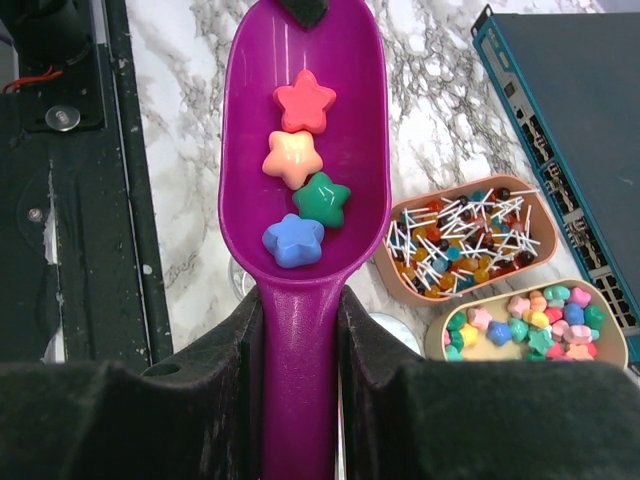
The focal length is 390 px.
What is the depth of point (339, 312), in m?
0.115
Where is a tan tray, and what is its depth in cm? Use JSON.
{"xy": [543, 230], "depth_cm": 40.9}
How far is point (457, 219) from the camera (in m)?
0.400
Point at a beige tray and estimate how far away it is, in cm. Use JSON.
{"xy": [612, 345], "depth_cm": 37.5}
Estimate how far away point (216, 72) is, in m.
0.438
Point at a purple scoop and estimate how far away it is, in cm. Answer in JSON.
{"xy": [272, 49], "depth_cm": 15.3}
